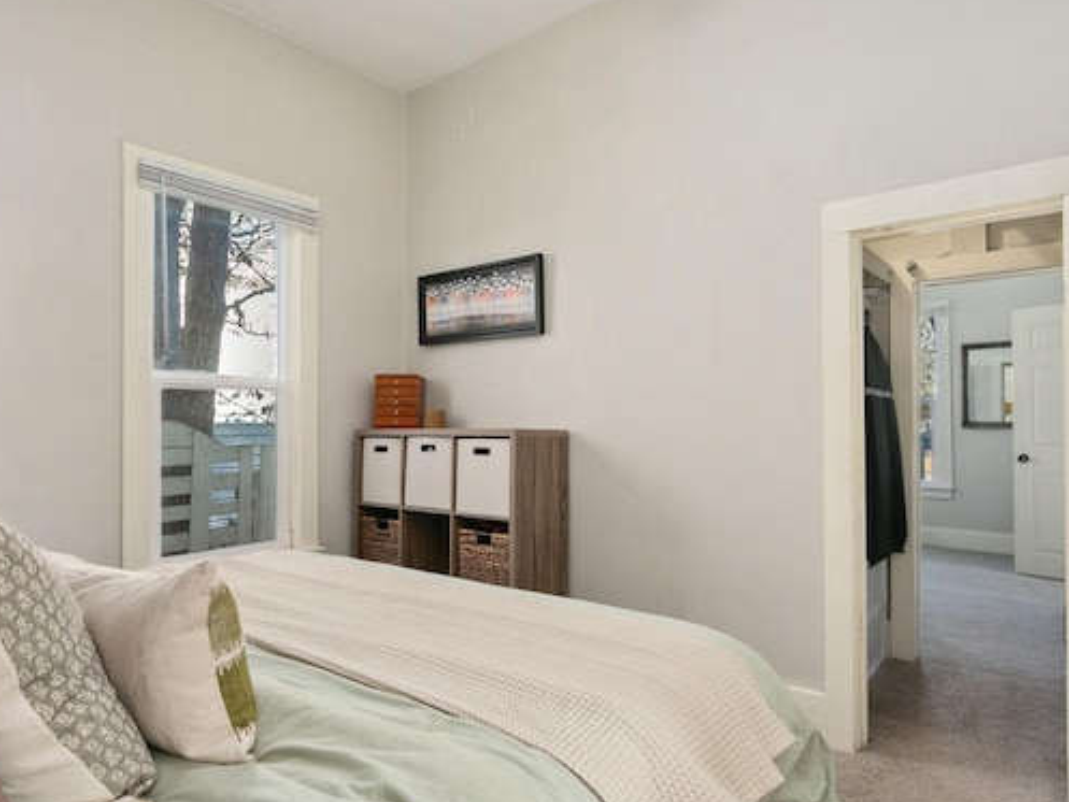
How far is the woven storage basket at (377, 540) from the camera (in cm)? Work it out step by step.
Edge pixels: (380, 511), (380, 562)
Physical size ≈ 26.2 cm
Apparent size = 562 - 511 = 51 px
Focal length ≈ 670 px
Depth = focal length · physical size / apparent size = 670 · 26.2 / 51 = 344.2 cm
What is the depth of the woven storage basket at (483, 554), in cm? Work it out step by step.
Edge pixels: (481, 522), (481, 582)
Physical size ≈ 26.6 cm
Apparent size = 582 - 522 = 60 px
Depth = focal length · physical size / apparent size = 670 · 26.6 / 60 = 297.0 cm
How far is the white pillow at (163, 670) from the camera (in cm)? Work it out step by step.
Edge pixels: (43, 551), (247, 759)
Physical size ≈ 41.8 cm
Apparent size = √((247 - 43)² + (759 - 551)²) = 291 px
Depth = focal length · physical size / apparent size = 670 · 41.8 / 291 = 96.2 cm
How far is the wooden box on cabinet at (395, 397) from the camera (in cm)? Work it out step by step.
Edge pixels: (398, 374), (398, 428)
Physical size ≈ 28.1 cm
Apparent size = 428 - 374 = 54 px
Depth = focal length · physical size / apparent size = 670 · 28.1 / 54 = 348.6 cm
